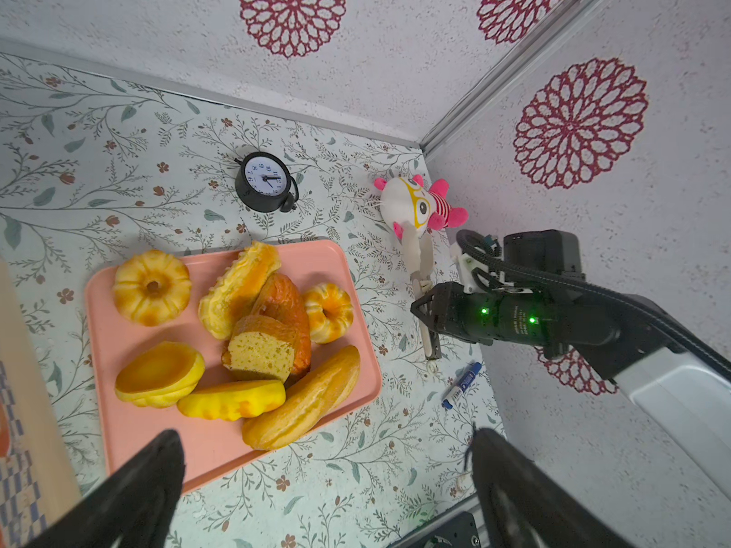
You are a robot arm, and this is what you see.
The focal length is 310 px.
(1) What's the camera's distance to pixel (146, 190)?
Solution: 412 mm
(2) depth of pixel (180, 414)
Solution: 357 mm
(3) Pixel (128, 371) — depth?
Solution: 313 mm
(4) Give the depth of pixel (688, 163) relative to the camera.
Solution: 508 mm
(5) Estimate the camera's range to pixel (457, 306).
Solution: 433 mm
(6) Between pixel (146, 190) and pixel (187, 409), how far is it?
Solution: 295 mm
